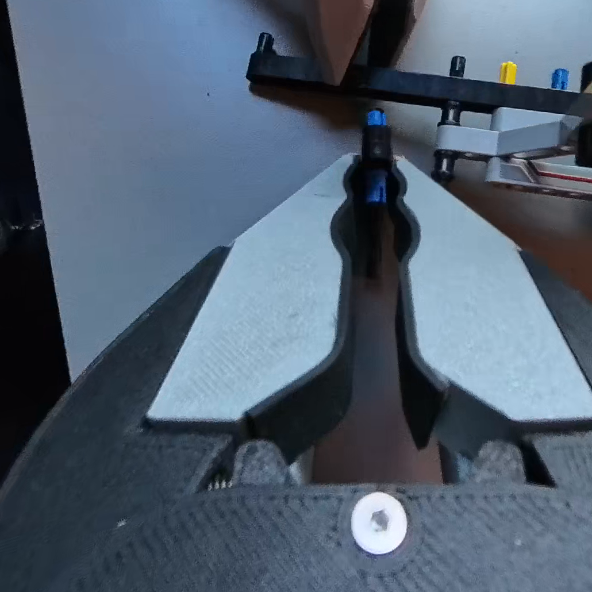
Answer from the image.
Prompt: how far away is the point at <502, 139> from the camera in this shot
I need it in millimeters. Tell me briefly.
Response: It's about 121 mm away.

Prompt: Estimate the true distance between the point at <307, 351> and the point at <561, 324>. I need it in millimeters. Tell me briefly.
Response: Approximately 43 mm.

Prompt: How much distance separates the camera from the point at <149, 180> (millimeters)? Tell me briefly.
Response: 150 mm from the camera.

Prompt: What distance separates the point at <110, 180> from the camera (millimeters)? Tell me briefly.
Response: About 150 mm from the camera.

